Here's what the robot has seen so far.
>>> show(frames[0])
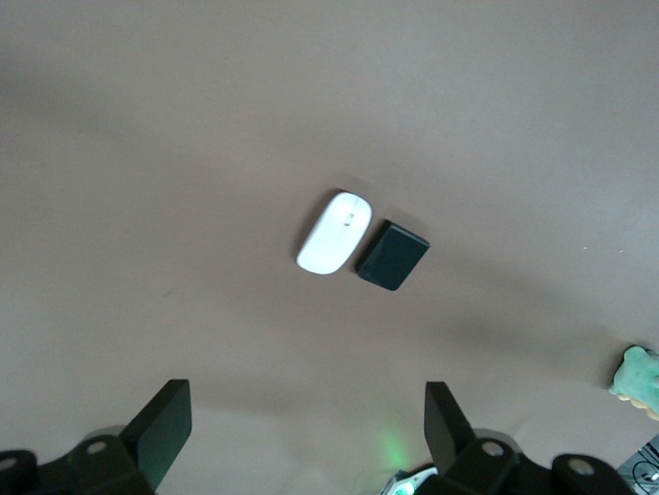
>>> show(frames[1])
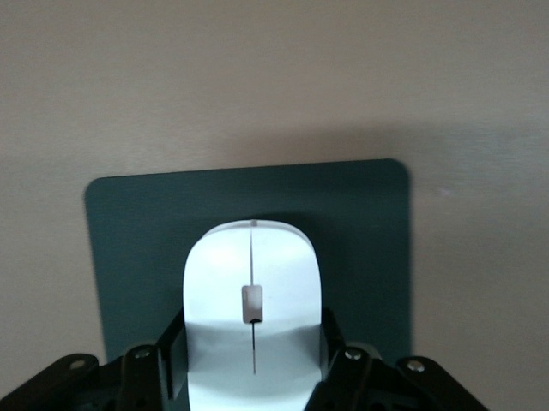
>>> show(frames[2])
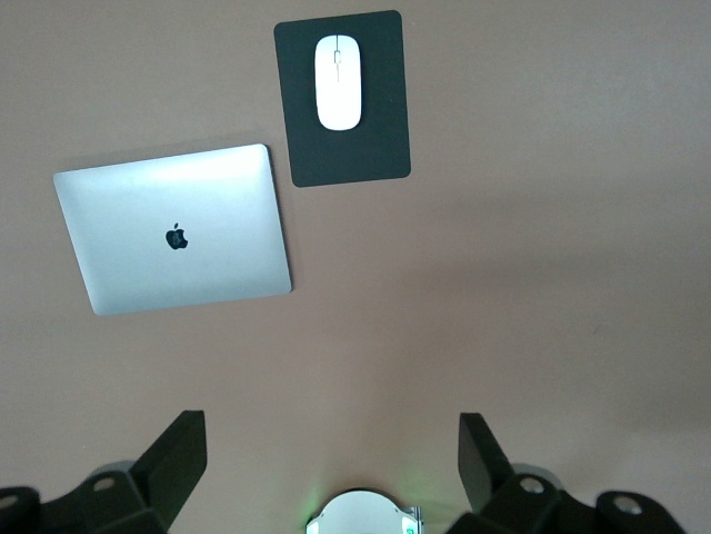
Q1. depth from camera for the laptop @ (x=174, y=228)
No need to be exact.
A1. I'd say 24 inches.

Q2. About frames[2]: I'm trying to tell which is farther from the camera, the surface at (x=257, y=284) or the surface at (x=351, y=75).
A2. The surface at (x=257, y=284) is the more distant one.

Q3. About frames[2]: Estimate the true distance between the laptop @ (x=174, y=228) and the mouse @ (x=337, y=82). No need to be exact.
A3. Straight line: 12 inches.

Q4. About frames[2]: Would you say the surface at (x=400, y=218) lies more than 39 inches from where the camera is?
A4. No

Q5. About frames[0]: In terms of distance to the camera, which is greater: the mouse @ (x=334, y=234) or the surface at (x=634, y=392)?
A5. That would be the surface at (x=634, y=392).

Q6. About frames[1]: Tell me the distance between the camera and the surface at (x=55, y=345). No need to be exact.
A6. About 7 inches from the camera.

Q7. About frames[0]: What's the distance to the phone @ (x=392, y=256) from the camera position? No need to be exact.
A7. Approximately 20 inches.

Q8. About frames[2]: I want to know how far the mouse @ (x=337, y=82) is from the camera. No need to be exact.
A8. It's about 22 inches away.

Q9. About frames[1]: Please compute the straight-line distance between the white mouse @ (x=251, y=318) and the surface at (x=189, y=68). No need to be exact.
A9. 5 inches

